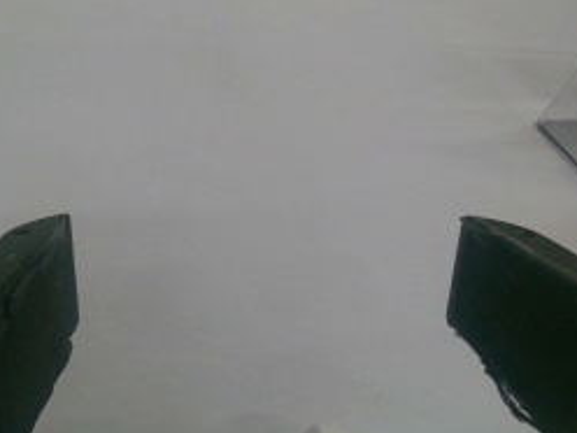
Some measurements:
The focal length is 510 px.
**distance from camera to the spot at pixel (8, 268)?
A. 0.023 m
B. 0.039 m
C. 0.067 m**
C

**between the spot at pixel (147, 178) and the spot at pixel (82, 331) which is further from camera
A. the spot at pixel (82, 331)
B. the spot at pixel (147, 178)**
B

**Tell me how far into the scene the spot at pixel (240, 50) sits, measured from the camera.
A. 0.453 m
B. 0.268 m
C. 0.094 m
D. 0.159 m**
B

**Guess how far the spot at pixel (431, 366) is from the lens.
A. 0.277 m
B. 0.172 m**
B

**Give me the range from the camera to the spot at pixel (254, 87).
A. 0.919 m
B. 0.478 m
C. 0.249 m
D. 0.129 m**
C

